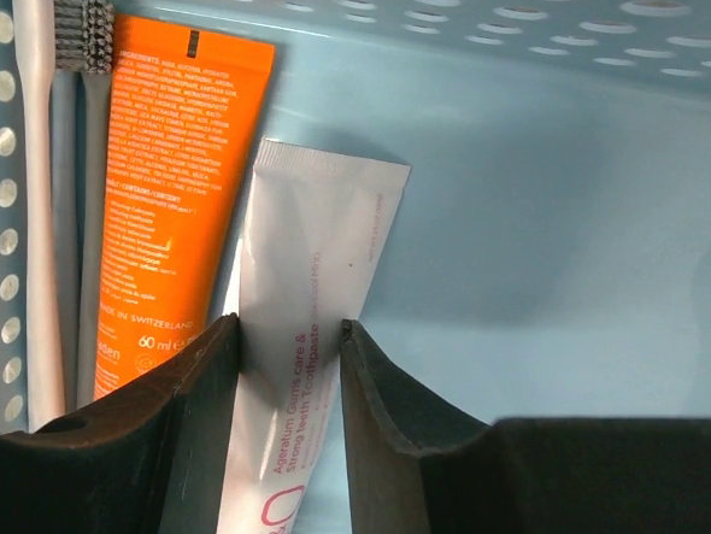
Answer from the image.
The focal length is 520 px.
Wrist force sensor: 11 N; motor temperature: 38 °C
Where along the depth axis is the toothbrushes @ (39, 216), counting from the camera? About 14.5 cm.
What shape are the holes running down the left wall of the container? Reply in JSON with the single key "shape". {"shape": "round"}
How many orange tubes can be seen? Just one
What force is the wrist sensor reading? 11 N
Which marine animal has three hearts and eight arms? The octopus
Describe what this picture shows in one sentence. A gripper with two dark jaws is around a white tube of toothpaste in a blue container, next to an orange tube and some toothbrushes.
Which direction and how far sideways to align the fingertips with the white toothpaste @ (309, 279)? From here, 0.6 cm to the right.
